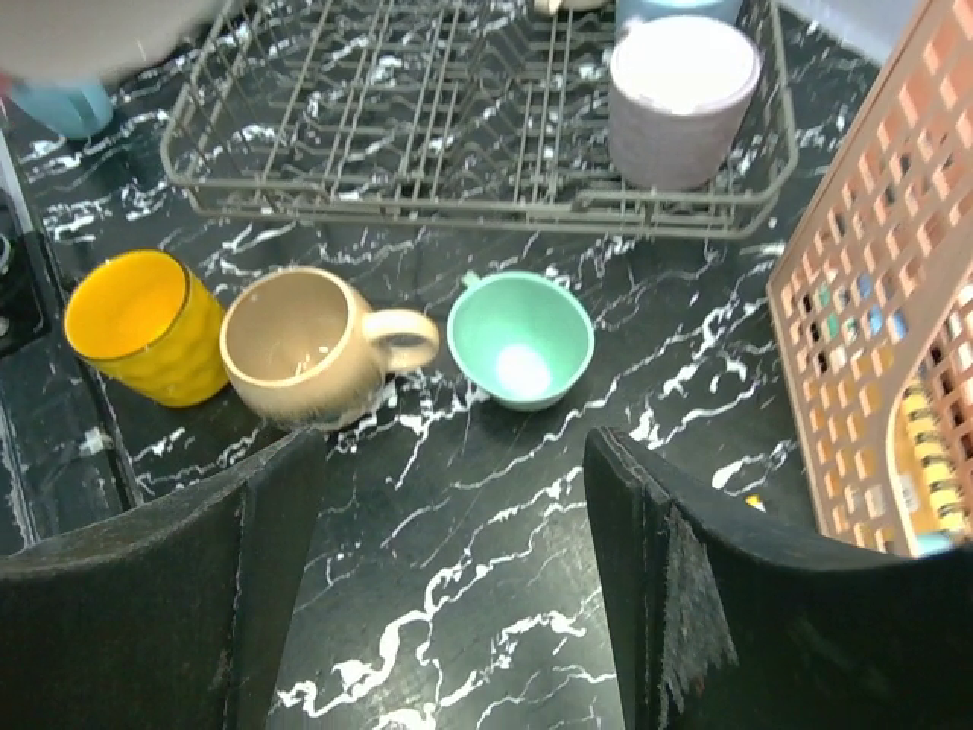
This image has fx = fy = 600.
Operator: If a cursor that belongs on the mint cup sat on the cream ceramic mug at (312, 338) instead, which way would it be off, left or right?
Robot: Left.
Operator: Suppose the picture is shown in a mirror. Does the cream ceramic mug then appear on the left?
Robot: No.
